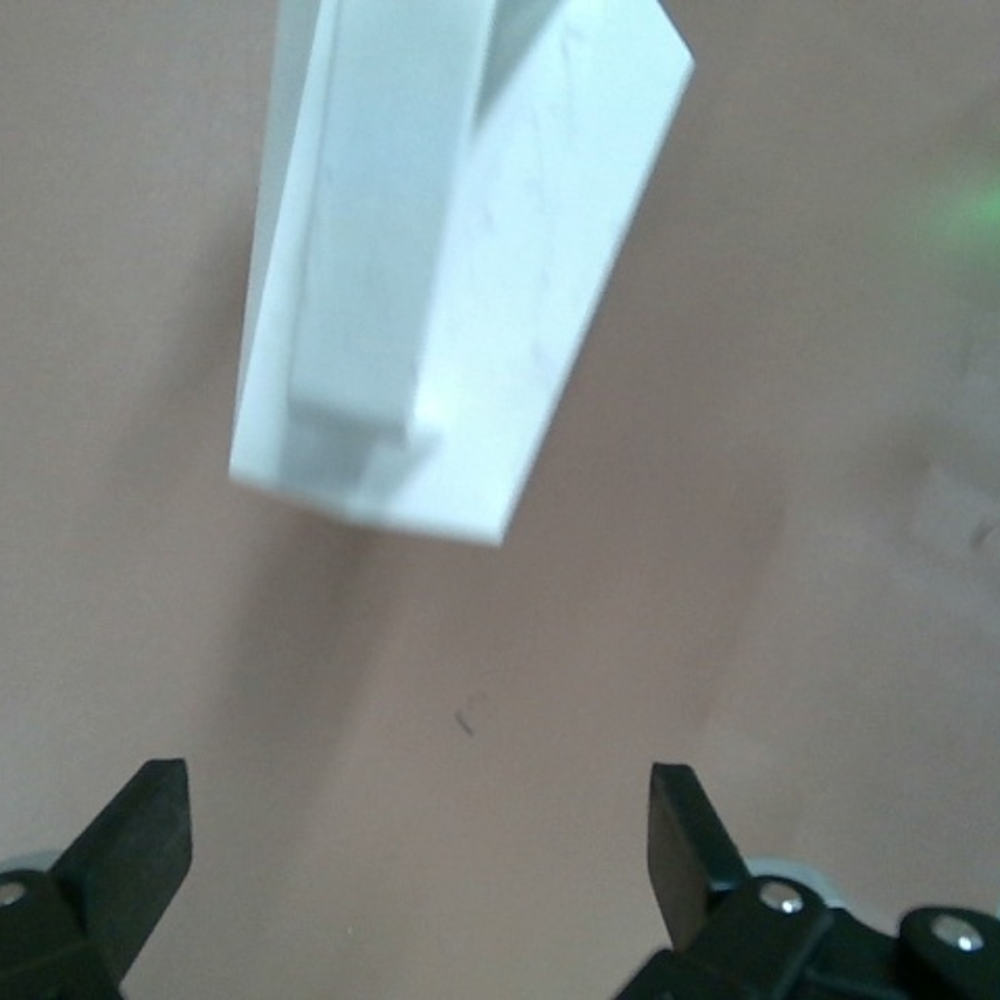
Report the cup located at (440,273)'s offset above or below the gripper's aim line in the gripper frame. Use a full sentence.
For the arm to point straight at the cup located at (440,273), its up/down shift in the gripper's own frame is 0.119 meters up.
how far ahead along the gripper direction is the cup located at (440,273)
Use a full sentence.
The gripper's remaining advance to be level with the cup located at (440,273) is 0.059 meters.
